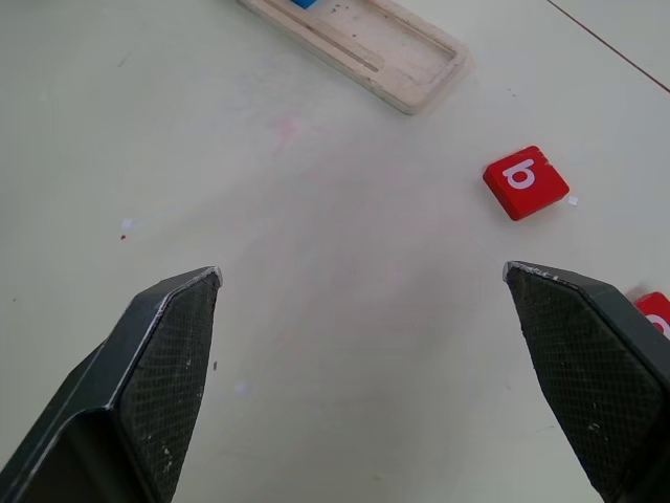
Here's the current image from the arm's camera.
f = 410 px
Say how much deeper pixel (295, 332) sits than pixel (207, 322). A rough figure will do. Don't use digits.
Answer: Seventy-six millimetres
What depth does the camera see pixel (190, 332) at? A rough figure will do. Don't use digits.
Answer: Eighty millimetres
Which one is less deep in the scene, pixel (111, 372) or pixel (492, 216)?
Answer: Pixel (111, 372)
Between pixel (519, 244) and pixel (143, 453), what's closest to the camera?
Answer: Pixel (143, 453)
